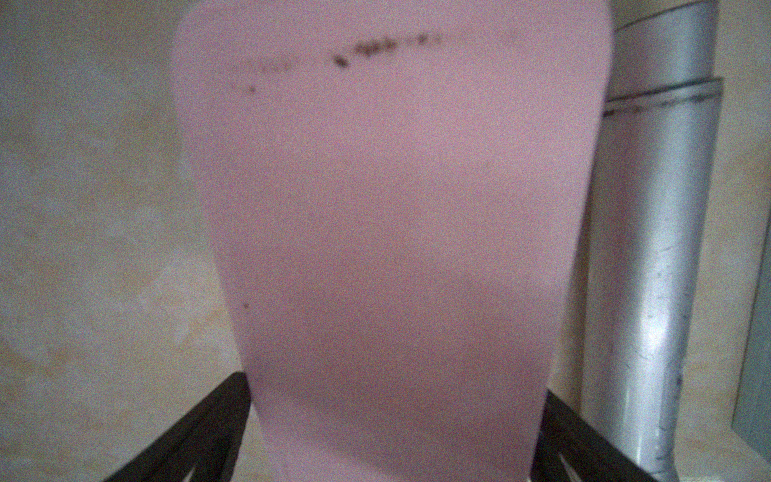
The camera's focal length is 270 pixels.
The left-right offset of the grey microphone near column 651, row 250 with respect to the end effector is 9.6 centimetres to the right.
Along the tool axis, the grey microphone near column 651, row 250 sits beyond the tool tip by 2.1 centimetres.
